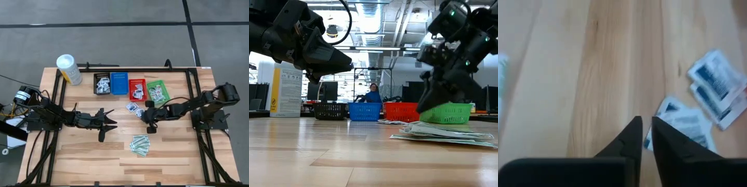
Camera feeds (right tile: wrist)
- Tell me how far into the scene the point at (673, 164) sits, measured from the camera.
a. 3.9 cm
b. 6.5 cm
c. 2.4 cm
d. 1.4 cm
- b.
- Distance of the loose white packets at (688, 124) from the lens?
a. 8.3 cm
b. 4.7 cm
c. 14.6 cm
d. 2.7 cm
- c.
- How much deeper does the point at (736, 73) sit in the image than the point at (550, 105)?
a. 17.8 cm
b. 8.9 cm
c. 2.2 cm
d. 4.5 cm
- d.
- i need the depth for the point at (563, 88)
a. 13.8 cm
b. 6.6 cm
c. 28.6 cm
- a.
